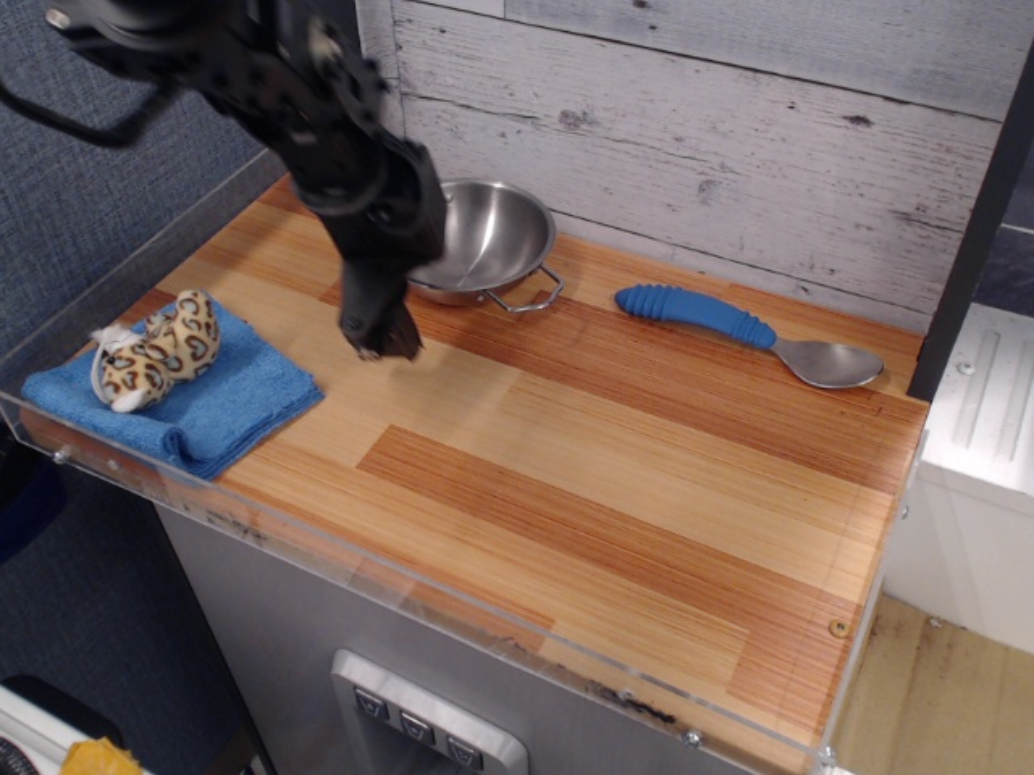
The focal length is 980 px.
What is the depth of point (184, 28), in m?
0.25
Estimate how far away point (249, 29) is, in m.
0.29
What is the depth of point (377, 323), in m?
0.43
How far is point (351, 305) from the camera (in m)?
0.42
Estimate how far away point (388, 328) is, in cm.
43.0
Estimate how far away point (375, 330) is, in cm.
43.2
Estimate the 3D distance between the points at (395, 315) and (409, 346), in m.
0.03
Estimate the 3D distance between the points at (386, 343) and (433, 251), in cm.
5.1
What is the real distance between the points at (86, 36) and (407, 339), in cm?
20.1
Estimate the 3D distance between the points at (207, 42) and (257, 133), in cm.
10.6
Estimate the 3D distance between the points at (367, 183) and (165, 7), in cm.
14.0
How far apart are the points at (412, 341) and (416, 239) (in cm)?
5.9
